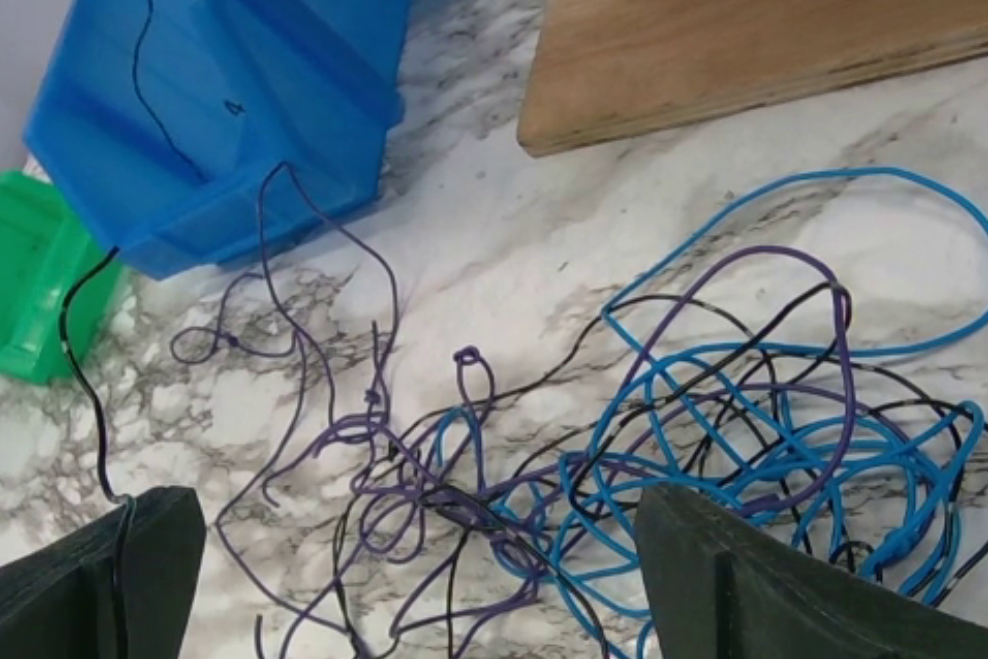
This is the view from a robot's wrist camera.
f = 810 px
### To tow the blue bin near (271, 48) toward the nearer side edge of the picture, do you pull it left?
yes

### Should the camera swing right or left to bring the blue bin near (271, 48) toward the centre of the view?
left

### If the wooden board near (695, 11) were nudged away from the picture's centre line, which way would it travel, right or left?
right

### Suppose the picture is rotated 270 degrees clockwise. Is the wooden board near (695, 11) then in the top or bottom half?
top

